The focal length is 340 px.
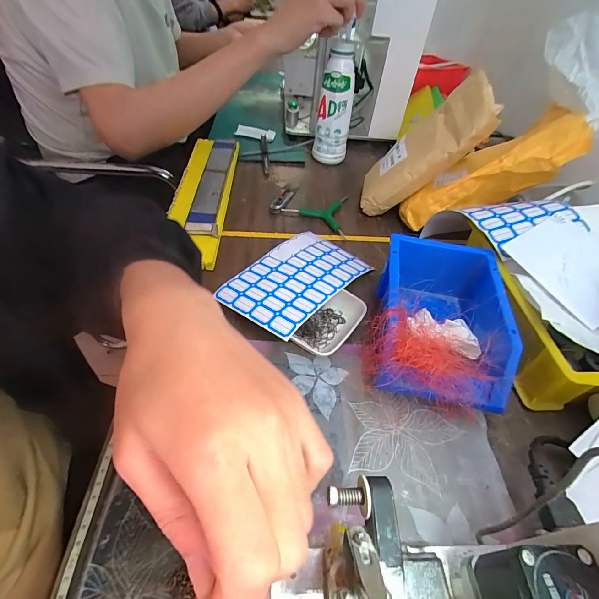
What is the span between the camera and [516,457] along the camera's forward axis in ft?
1.052

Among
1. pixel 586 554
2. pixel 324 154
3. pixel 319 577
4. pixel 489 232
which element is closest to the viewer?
pixel 586 554

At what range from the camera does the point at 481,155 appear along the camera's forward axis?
23.81 inches

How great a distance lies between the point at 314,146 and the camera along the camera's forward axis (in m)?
0.673

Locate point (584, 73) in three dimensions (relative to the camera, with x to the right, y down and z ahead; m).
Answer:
(0.344, -0.272, 0.409)

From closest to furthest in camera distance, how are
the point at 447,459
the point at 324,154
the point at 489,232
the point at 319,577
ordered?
the point at 319,577, the point at 447,459, the point at 489,232, the point at 324,154

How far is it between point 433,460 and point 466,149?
409 mm

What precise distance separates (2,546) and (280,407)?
0.336 metres

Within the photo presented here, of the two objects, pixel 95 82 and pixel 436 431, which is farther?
pixel 95 82

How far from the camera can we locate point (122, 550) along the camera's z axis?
9.86 inches

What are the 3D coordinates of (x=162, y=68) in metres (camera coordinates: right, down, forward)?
(-0.286, -0.482, 0.709)

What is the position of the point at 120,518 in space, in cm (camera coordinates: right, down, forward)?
(-13.9, 17.0, 26.4)

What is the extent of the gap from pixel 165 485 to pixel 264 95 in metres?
1.013

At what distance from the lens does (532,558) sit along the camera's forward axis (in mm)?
174

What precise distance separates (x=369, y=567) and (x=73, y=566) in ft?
0.745

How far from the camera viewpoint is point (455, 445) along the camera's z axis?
32.6cm

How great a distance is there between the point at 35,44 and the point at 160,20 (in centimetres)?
25.7

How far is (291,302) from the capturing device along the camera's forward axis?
1.285 ft

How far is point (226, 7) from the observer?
5.599 ft

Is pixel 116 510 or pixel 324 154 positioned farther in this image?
pixel 324 154

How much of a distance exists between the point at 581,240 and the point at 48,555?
25.78 inches

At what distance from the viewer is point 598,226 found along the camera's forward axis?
40.2cm

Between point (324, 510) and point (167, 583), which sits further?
point (324, 510)
